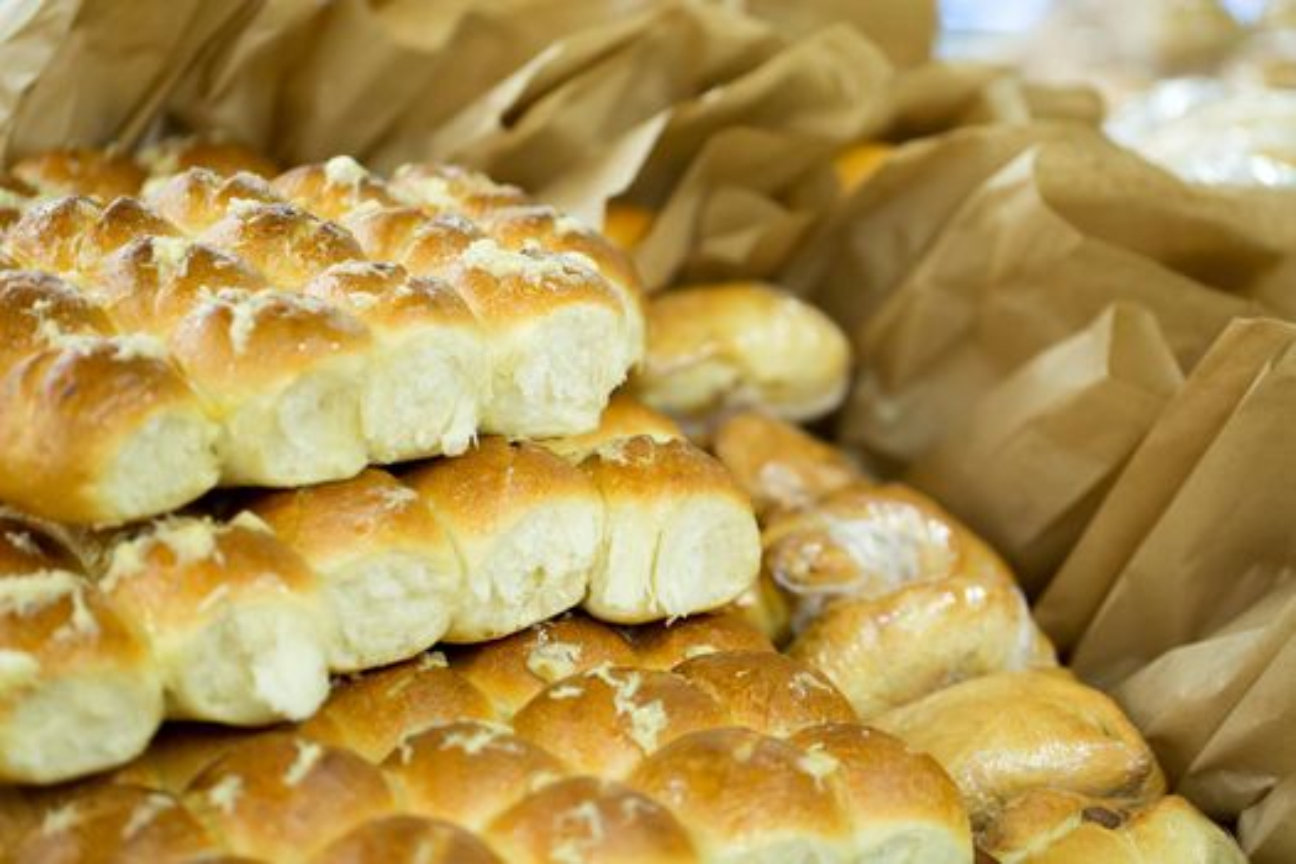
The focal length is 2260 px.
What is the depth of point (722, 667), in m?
0.731
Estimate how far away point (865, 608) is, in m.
0.869
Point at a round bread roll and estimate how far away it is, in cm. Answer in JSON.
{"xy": [1028, 739], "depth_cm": 79.3}
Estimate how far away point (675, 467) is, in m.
0.758
